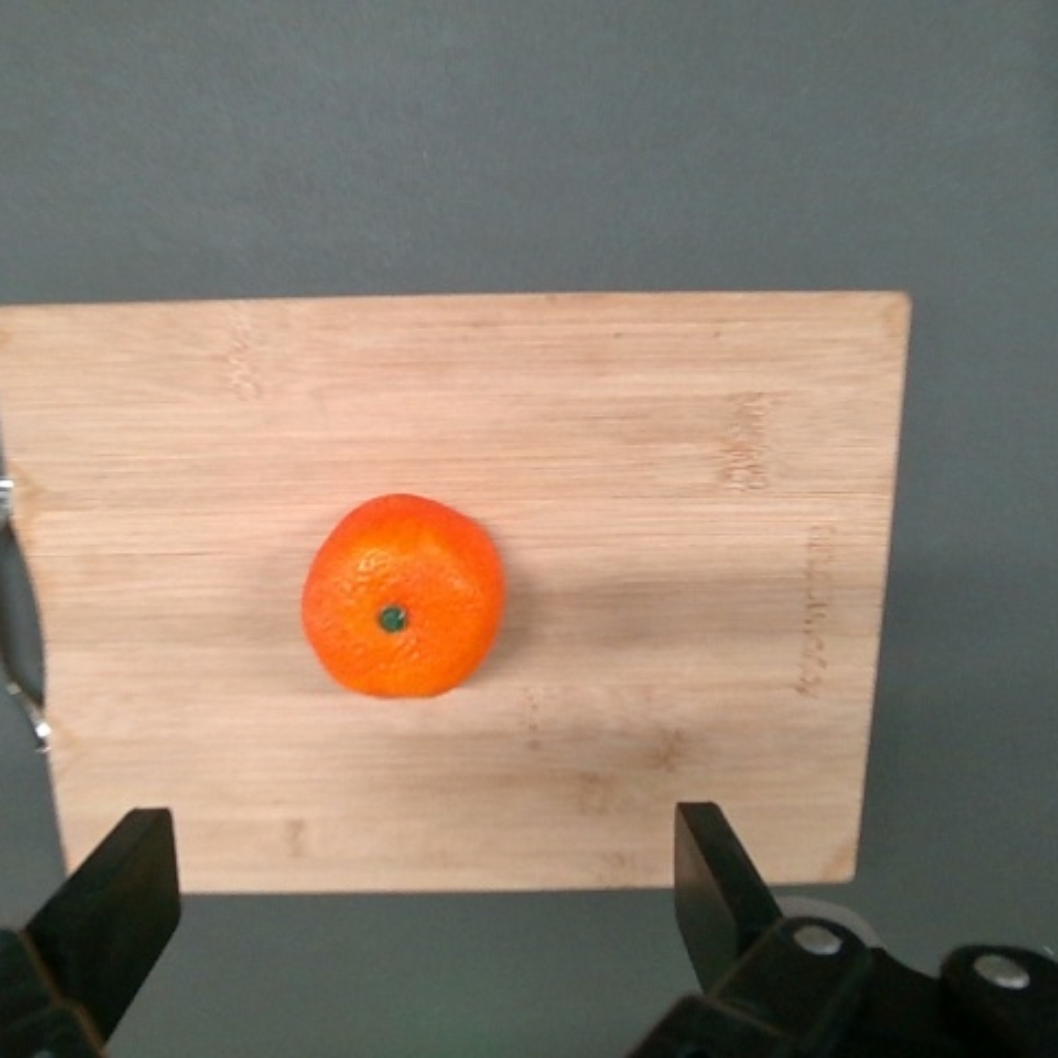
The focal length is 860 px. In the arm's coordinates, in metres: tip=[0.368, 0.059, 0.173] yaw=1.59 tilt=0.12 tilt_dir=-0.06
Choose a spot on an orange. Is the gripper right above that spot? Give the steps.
Orange: at (404, 585)
Going straight down, the gripper lands at: (454, 655)
Error right in the image: about -0.015 m
Error up in the image: about 0.024 m
Image right, in the arm's axes = (cos(yaw), sin(yaw)) = (cos(1.59), sin(1.59)) = (-0.019, 1.000)
Image up, in the arm's axes = (-sin(yaw), cos(yaw)) = (-1.000, -0.019)
Move = error right * image right + error up * image up = -0.015 * (-0.019, 1.000) + 0.024 * (-1.000, -0.019) = (-0.024, -0.015) m
Goal = tip + move = (0.368, 0.059) + (-0.024, -0.015) = (0.344, 0.044) m
Length of the move = sqrt((-0.024)^2 + (-0.015)^2) = 0.028 m
Lined up (within 0.02 m)? 0.028 >= 0.02, so no
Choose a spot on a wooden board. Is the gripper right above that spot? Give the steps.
Wooden board: at (675, 461)
Going straight down, the gripper lands at: (454, 655)
Error right in the image: about 0.081 m
Error up in the image: about 0.056 m
Image right, in the arm's axes = (cos(yaw), sin(yaw)) = (cos(1.59), sin(1.59)) = (-0.019, 1.000)
Image up, in the arm's axes = (-sin(yaw), cos(yaw)) = (-1.000, -0.019)
Move = error right * image right + error up * image up = 0.081 * (-0.019, 1.000) + 0.056 * (-1.000, -0.019) = (-0.058, 0.080) m
Goal = tip + move = (0.368, 0.059) + (-0.058, 0.080) = (0.310, 0.139) m
Length of the move = sqrt((-0.058)^2 + 0.080^2) = 0.099 m
Lined up (within 0.02 m)? 0.099 >= 0.02, so no
